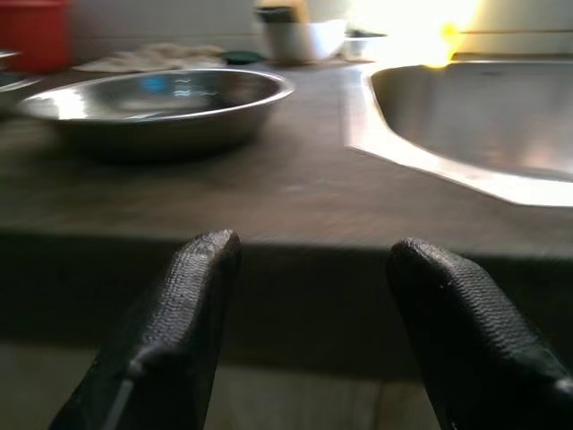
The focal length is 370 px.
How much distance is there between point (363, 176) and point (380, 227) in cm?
5.1

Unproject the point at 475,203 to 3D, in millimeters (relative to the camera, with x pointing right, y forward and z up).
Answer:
(84, 165, 5)

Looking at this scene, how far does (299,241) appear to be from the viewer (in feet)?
0.463

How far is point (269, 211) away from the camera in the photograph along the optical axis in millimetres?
161

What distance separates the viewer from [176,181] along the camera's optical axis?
0.625 ft

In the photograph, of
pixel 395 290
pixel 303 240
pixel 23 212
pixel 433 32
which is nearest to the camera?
pixel 395 290

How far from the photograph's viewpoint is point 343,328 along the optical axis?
0.155 m

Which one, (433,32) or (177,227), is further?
(433,32)

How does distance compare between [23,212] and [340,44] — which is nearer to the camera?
[23,212]

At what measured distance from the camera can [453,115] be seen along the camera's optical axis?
59.5 centimetres

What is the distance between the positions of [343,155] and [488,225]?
0.096 m

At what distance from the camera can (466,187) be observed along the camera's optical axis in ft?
0.585

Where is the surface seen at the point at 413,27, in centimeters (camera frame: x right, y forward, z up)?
(20.5, 60.4, 31.0)

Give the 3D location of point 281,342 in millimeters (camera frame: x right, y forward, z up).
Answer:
(-4, 166, -58)

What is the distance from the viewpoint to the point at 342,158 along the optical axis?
21.7 centimetres

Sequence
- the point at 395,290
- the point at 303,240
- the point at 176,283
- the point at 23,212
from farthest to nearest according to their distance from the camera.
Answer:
1. the point at 23,212
2. the point at 303,240
3. the point at 395,290
4. the point at 176,283

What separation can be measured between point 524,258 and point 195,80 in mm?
267

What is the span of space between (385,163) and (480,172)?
0.163ft

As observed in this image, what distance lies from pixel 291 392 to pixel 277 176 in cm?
13.4

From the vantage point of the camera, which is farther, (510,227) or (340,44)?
(340,44)

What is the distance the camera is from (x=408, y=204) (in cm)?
16.5

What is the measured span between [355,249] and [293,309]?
0.039 m

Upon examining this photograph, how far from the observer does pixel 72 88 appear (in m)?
0.252
